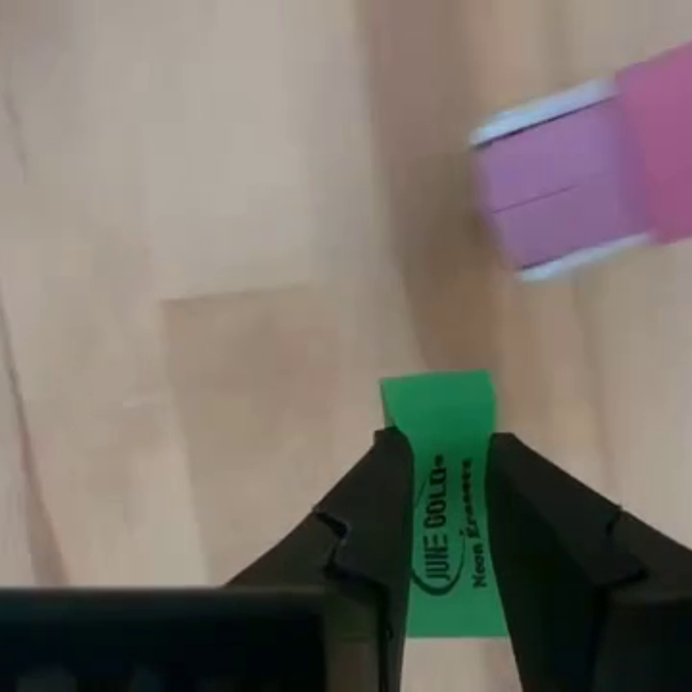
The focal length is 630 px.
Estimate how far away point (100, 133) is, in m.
0.172
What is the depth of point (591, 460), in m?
0.177
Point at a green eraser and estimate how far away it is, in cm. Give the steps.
Position in the image: (439, 427)
Edges: (436, 371), (452, 636)
Span in the image = sqrt((452 - 436)**2 + (636 - 371)**2) = 265 px
Physical span ~ 4.4 cm
Depth = focal length * physical span / span in the image = 630 * 4.4 / 265 = 10.5 cm
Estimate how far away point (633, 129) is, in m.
0.115
